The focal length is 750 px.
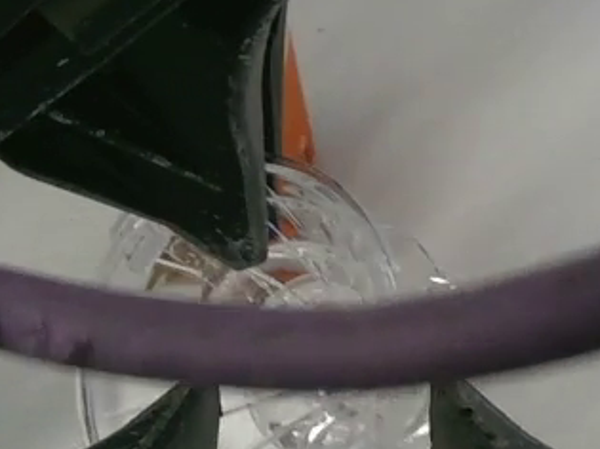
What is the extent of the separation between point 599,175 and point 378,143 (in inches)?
5.72

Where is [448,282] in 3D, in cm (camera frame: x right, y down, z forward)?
(9.0, 3.6, 44.8)

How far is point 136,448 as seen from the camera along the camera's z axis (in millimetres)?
100

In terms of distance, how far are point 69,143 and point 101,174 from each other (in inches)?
0.45

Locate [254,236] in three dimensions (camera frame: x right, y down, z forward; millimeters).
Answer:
(-12, 4, 200)

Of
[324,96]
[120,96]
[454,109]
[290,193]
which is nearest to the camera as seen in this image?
[120,96]

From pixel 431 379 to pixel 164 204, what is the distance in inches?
4.72

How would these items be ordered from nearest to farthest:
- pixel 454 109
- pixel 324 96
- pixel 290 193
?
pixel 290 193
pixel 454 109
pixel 324 96

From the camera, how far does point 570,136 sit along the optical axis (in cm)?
47.5

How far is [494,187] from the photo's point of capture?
0.47 metres

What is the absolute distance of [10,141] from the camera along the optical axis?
16.9 centimetres

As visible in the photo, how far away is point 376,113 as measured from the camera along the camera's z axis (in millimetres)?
525

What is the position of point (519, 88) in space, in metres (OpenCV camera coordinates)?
(0.148, -0.091, 0.503)

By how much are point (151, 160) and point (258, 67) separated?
1.57 inches

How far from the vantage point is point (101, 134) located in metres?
0.17

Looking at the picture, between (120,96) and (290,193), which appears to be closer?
(120,96)

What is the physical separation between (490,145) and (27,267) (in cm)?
33.3

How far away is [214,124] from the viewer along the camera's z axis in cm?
16.9

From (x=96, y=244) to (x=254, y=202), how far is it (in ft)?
1.21

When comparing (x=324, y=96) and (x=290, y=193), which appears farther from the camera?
(x=324, y=96)

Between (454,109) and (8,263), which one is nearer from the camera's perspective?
(454,109)

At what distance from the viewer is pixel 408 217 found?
0.48 m

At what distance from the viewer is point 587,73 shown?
495mm
